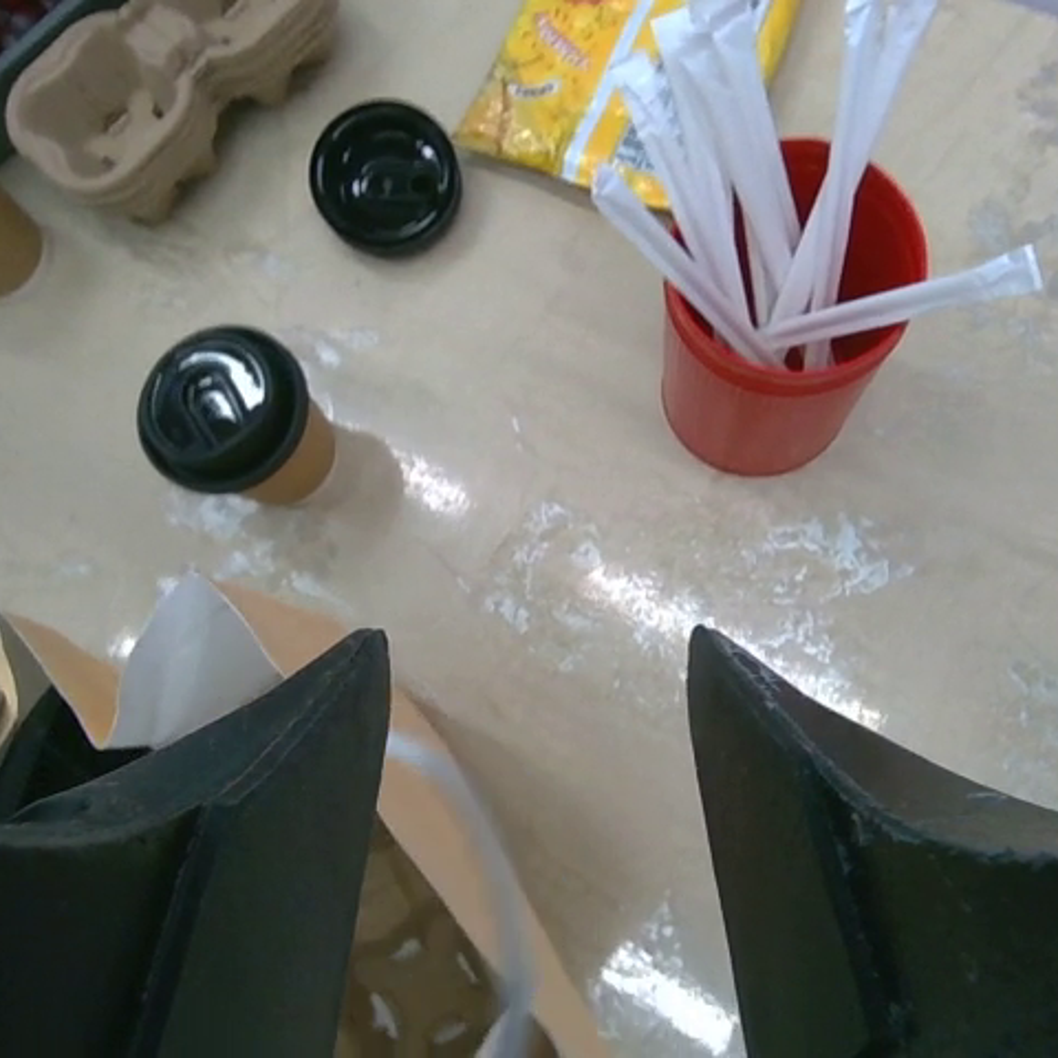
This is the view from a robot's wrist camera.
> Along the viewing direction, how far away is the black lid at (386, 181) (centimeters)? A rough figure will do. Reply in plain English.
From the viewpoint of this photo, the black lid at (386, 181) is 53cm away.
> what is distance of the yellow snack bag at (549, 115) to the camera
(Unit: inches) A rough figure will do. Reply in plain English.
In camera coordinates, the yellow snack bag at (549, 115) has a depth of 20in.
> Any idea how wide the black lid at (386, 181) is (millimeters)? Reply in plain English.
The black lid at (386, 181) has a width of 88mm.
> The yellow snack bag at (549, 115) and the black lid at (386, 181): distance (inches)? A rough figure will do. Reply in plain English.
The distance separating the yellow snack bag at (549, 115) and the black lid at (386, 181) is roughly 4in.
